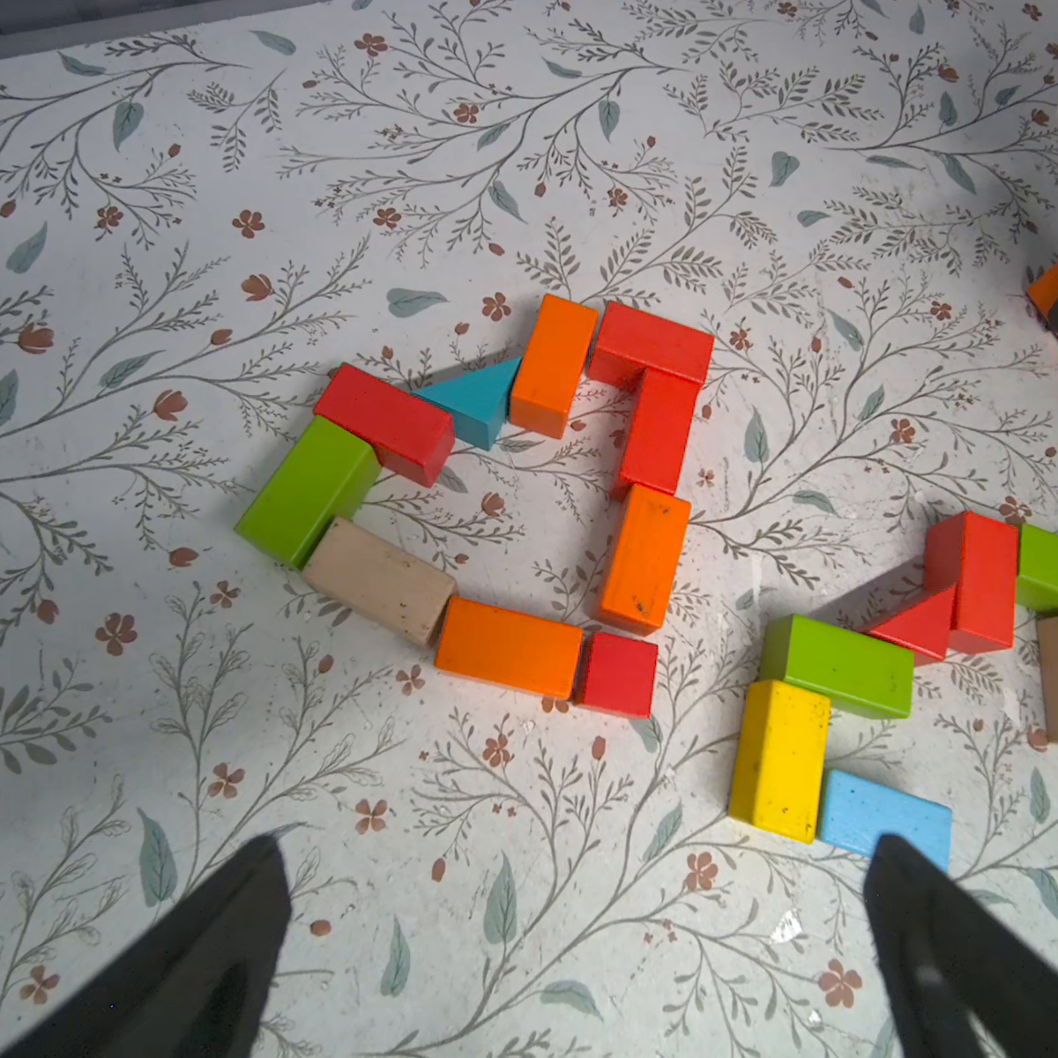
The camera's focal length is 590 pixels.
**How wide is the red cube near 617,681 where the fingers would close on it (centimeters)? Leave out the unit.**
3.1

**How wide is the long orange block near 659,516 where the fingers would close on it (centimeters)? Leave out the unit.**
3.0

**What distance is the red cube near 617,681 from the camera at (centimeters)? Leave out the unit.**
25.3

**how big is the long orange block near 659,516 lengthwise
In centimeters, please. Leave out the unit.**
6.2

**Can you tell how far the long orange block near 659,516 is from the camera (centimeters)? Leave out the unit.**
27.7

